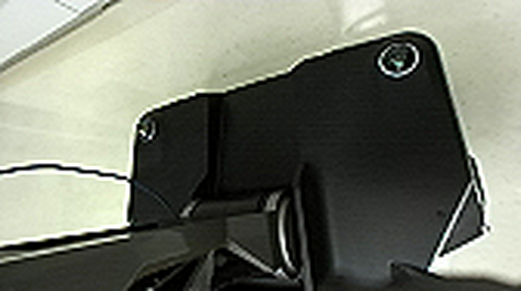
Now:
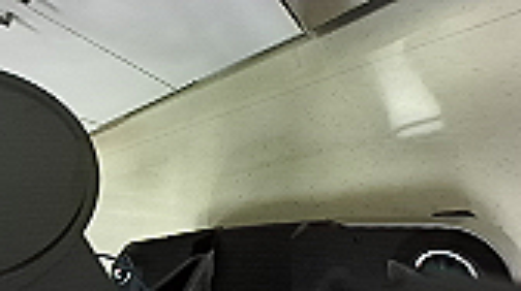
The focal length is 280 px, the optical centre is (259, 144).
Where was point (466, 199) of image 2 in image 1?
hidden
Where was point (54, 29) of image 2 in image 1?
out of view
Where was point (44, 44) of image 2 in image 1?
out of view
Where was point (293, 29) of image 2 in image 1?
out of view
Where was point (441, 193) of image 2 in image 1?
hidden
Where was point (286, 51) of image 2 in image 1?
out of view
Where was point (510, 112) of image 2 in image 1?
out of view
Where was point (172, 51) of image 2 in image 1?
out of view
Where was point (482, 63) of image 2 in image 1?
out of view
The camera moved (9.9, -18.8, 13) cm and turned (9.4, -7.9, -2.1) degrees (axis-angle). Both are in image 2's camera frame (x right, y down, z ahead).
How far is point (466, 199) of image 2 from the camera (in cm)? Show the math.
In image 1: hidden, so can't triangulate
Depth ≈ 53.5 cm
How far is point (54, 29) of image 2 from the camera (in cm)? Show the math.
In image 1: out of view, so can't triangulate
Depth ≈ 71.2 cm
